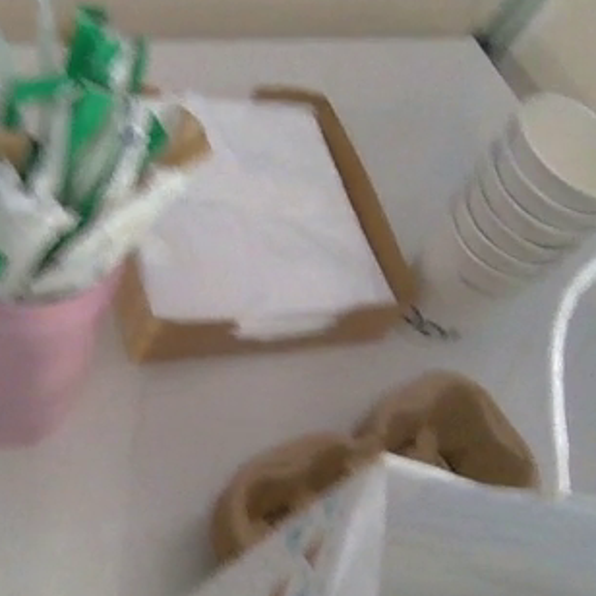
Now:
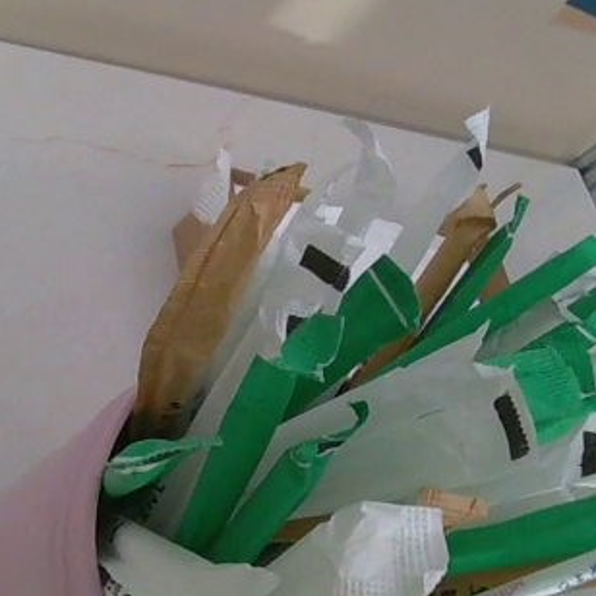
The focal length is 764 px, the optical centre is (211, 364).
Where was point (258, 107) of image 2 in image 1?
hidden
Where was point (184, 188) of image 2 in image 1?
hidden
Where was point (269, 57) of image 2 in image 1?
[146, 9]
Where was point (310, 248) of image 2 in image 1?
out of view
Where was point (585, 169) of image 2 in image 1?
[486, 36]
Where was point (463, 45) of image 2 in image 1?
out of view
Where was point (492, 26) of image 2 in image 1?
out of view
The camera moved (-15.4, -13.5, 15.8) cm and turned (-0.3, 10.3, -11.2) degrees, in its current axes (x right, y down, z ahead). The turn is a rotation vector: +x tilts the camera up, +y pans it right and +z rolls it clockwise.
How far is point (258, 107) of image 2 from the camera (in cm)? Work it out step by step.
In image 1: hidden, so can't triangulate
Depth by eye ≈ 50.1 cm
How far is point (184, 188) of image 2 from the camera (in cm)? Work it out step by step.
In image 1: hidden, so can't triangulate
Depth by eye ≈ 43.3 cm
